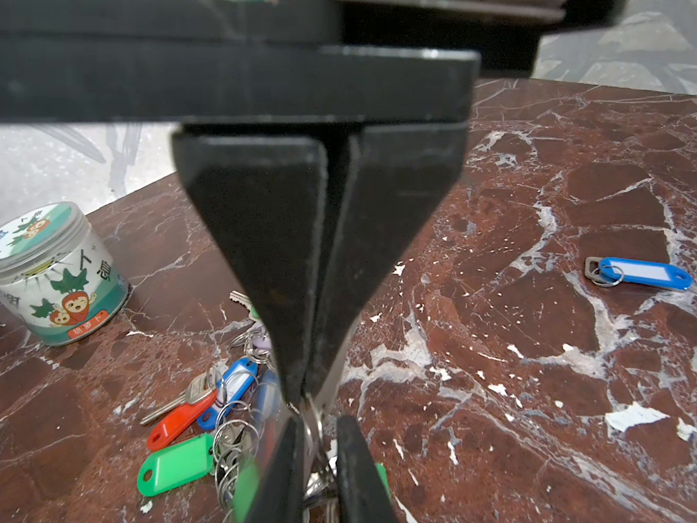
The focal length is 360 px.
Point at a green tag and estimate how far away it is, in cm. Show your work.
Pixel: (181, 462)
Edges: (137, 480), (211, 452)
Size in the image = √((211 - 137)² + (480 - 452)²) = 79 px
True size ≈ 4.6 cm
Distance from the camera = focal length · true size / size in the image = 360 · 4.6 / 79 = 21.0 cm
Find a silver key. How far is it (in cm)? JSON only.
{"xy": [203, 384], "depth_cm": 25.0}
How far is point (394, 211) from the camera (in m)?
0.06
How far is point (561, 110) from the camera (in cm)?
44.2
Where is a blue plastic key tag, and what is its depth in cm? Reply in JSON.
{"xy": [608, 271], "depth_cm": 24.4}
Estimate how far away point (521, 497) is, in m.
0.17
